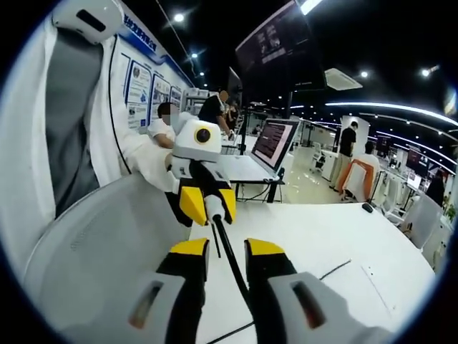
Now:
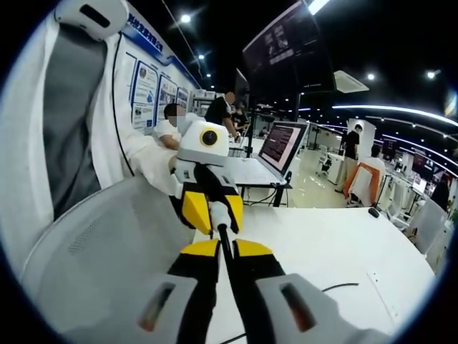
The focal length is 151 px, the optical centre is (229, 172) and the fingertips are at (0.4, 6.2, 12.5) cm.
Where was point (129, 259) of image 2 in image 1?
[126, 256]
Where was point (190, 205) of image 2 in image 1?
[187, 199]
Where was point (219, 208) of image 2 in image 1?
[213, 201]
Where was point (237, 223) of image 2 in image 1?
[230, 214]
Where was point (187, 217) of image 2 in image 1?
[184, 210]
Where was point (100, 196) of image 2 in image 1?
[99, 193]
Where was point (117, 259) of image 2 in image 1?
[115, 256]
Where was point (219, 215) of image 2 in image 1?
[213, 207]
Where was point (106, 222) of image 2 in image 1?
[105, 219]
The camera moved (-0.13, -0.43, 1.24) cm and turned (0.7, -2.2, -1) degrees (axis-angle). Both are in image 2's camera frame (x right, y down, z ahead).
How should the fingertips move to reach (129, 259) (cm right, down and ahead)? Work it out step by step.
In image 1: (126, 256)
Lens distortion: too large to triangulate
Estimated depth ~ 20.2 cm
Right of the camera ~ -18.7 cm
Down from the camera ~ 16.1 cm
From the fingertips = (right, down, depth) - fingertips = (-18.7, 16.1, 20.2) - (0.4, 6.2, 12.5) = (-19.1, 9.9, 7.7) cm
Between the fingers? no
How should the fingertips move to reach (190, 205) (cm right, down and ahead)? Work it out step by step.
In image 1: (187, 199)
Lens distortion: small
Corrected for the turn = (187, 199) rotated by (-0.7, 2.2, 1) degrees = (193, 200)
Shift in y = 200 - 205 = -5 px, too small to triangulate
Estimated depth ~ 15.3 cm
Right of the camera = (x - centre x) * depth / focal length = (190 - 229) * 15.3 / 151 = -4.0 cm
Down from the camera = (y - centre y) * depth / focal length = (205 - 172) * 15.3 / 151 = 3.3 cm
From the fingertips = (right, down, depth) - fingertips = (-4.0, 3.3, 15.3) - (0.4, 6.2, 12.5) = (-4.4, -2.9, 2.8) cm
Between the fingers? no
